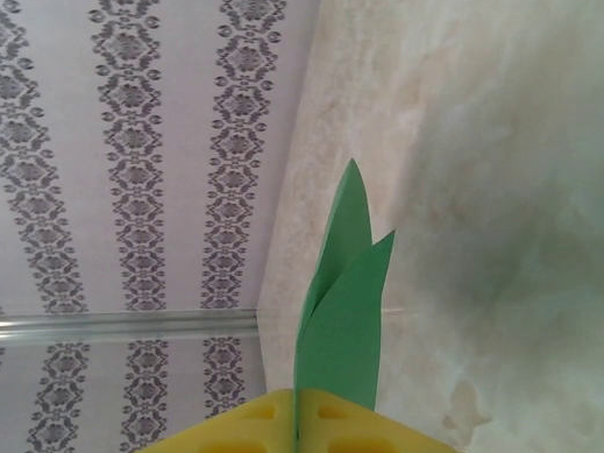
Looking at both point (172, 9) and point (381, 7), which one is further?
point (172, 9)

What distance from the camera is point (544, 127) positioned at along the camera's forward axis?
193mm

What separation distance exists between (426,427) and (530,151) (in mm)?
173

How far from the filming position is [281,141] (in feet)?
2.02

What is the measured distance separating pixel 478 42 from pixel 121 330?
0.76 m

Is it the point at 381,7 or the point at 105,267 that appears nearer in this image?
the point at 381,7

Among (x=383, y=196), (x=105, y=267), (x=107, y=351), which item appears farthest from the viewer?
(x=107, y=351)

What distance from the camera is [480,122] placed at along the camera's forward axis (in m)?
0.23

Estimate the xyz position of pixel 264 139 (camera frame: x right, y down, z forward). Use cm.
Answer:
(-4.9, -11.5, 60.9)

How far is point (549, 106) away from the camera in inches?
7.50

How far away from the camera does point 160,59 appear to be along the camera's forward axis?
0.51 meters

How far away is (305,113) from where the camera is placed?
54.1cm

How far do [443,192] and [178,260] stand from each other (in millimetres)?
562

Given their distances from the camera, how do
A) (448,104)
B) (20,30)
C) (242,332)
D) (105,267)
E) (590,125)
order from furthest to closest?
(242,332) > (105,267) > (20,30) > (448,104) > (590,125)

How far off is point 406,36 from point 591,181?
18.0 centimetres

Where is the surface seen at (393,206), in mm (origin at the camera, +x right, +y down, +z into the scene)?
(64, -14, 322)

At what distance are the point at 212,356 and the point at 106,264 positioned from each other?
24.9 cm

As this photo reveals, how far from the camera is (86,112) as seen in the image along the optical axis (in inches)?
21.27

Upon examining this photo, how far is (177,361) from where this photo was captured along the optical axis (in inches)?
31.44

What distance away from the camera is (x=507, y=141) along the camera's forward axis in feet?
0.70

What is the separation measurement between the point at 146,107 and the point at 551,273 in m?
0.49

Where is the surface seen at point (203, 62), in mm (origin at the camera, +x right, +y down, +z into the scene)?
(-113, -187, 524)

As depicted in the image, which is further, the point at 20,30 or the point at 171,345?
the point at 171,345
